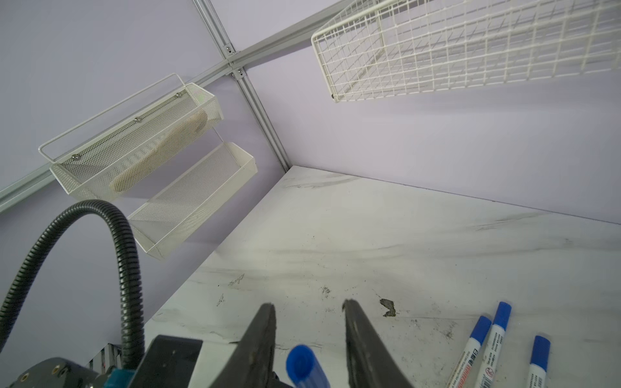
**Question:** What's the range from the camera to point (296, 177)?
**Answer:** 31.0 in

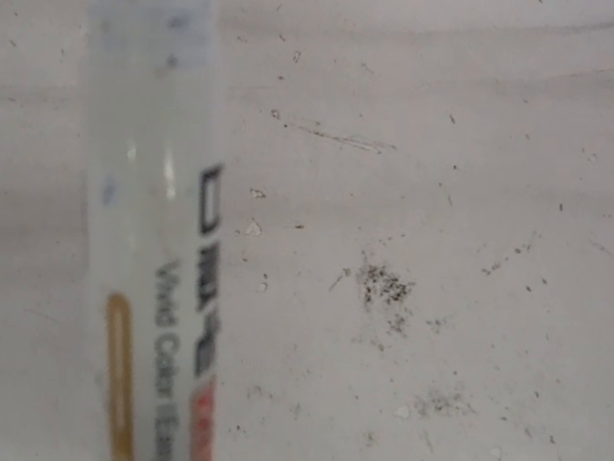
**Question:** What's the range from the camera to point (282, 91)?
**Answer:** 8.1 in

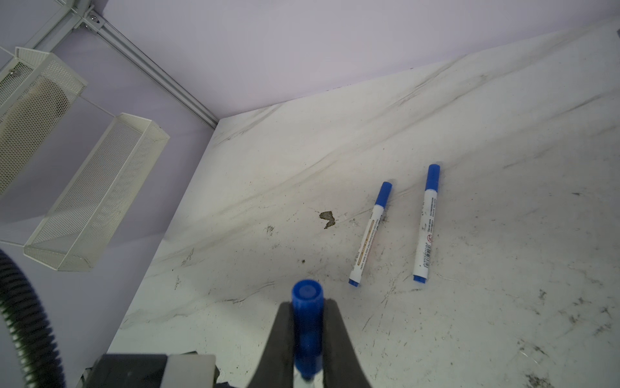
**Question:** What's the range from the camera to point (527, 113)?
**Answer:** 10.1 in

